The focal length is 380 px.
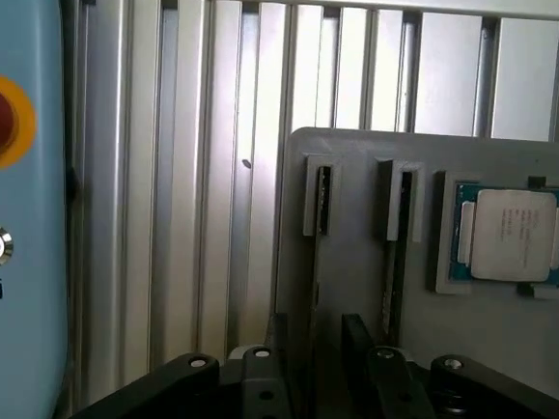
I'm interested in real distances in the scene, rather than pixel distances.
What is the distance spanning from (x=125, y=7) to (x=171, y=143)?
0.070 metres

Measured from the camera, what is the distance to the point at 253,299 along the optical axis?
0.647ft

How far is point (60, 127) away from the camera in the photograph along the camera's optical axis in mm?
157

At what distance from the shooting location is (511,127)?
0.189 m

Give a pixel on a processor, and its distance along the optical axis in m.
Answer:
(511, 236), 0.172 m

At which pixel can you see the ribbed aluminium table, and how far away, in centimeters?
(198, 165), 19.3 centimeters

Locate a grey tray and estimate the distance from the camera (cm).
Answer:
(352, 253), 18.7 cm

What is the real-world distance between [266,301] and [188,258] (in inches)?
1.81

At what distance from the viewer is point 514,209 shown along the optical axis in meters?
0.171

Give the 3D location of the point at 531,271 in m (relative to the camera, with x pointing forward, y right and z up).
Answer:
(0.173, 0.117, -0.029)

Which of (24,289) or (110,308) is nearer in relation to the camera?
(24,289)

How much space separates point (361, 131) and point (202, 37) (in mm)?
92

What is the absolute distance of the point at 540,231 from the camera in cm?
17.2

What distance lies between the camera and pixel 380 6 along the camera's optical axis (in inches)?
7.35

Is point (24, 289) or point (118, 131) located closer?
point (24, 289)

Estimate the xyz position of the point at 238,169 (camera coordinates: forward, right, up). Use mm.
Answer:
(195, -21, 21)

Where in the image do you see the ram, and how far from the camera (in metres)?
(316, 272), 0.183 metres

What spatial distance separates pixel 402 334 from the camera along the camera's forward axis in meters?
0.187

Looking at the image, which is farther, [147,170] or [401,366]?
[147,170]

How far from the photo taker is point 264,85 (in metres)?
0.190

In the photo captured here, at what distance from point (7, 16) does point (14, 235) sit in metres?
0.085
